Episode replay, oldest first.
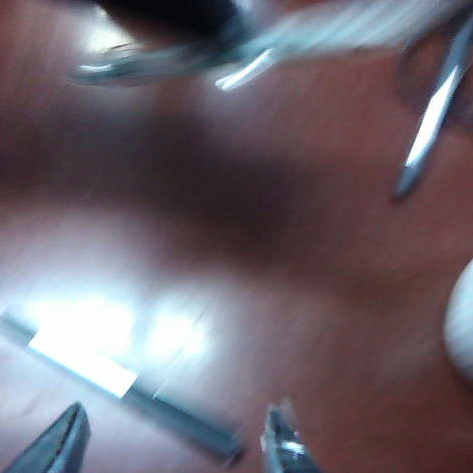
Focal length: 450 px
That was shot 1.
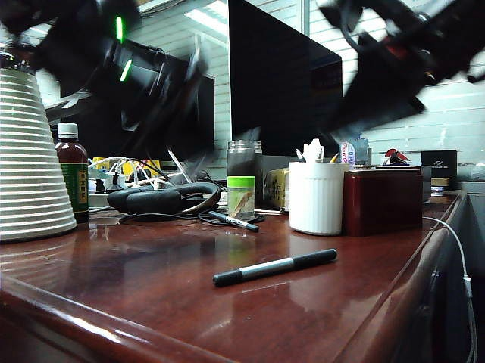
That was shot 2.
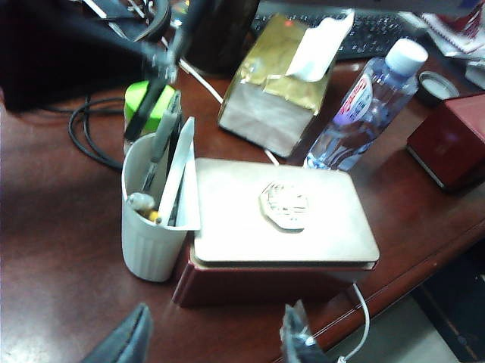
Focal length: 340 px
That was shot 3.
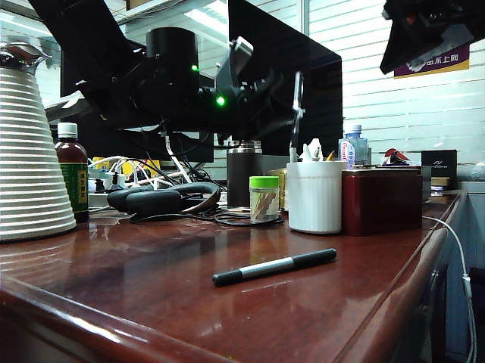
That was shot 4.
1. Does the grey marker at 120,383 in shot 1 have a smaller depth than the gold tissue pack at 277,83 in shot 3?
Yep
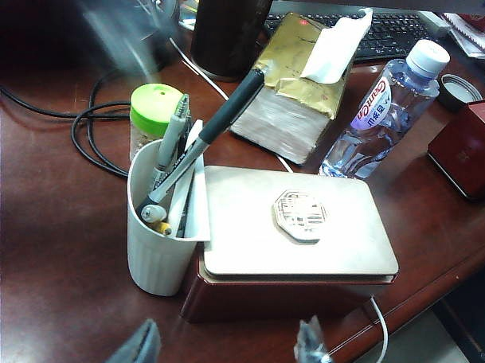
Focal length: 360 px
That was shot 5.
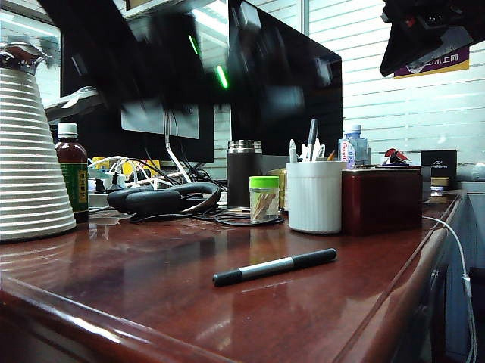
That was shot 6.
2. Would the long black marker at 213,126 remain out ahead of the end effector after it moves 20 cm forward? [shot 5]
Nope
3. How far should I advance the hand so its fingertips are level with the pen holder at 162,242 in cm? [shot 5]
Roughly 11.5 cm
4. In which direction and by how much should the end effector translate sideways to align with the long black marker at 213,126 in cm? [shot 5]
Left: 2.5 cm
